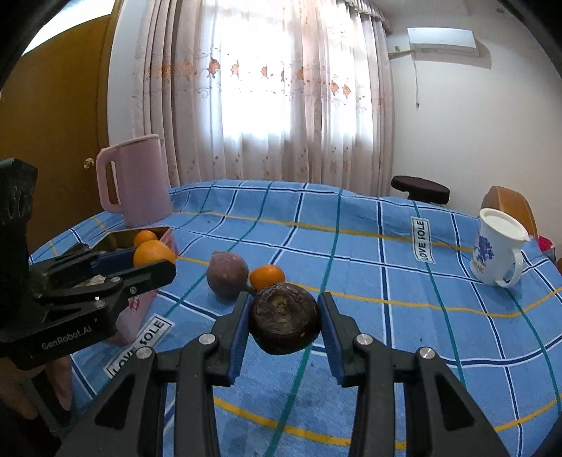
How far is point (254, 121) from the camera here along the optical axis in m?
1.173

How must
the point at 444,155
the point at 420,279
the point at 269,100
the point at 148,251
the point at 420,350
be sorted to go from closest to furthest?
the point at 420,350, the point at 148,251, the point at 420,279, the point at 269,100, the point at 444,155

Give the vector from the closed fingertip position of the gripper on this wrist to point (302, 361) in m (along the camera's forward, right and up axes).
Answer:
(0.036, 0.016, -0.066)

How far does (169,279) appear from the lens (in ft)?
0.451

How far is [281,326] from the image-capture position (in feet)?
0.333

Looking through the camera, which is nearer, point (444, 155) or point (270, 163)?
point (270, 163)

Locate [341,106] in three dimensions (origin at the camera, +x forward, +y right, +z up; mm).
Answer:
(1501, 489, 1132)

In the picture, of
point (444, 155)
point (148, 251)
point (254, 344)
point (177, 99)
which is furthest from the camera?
point (444, 155)

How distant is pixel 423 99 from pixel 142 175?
261.0cm

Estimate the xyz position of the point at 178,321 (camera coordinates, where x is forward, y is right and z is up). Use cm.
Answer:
(20.1, -11.3, -8.5)

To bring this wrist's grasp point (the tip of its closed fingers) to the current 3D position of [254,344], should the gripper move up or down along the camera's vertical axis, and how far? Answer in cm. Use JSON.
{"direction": "down", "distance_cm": 5.8}

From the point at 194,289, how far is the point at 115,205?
0.376 meters

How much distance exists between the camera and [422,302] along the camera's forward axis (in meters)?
0.210

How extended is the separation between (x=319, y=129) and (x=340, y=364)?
1626 mm

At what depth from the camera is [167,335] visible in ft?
0.599

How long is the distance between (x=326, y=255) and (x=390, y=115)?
7.587ft

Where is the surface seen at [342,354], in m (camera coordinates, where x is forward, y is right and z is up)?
(0.072, 0.022, -0.043)

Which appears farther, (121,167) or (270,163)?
(270,163)

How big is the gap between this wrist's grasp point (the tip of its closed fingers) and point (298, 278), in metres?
0.141

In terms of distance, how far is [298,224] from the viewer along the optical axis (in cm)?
39.7

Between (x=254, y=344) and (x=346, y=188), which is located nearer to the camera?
(x=254, y=344)

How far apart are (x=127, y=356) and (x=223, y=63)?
1337 mm

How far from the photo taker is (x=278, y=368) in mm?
159

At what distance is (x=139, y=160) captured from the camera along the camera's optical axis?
0.393m

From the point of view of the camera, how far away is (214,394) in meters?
0.133

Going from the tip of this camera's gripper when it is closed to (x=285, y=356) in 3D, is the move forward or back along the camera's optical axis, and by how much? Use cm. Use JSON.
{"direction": "forward", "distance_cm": 4.1}

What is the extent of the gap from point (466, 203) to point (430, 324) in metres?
2.337
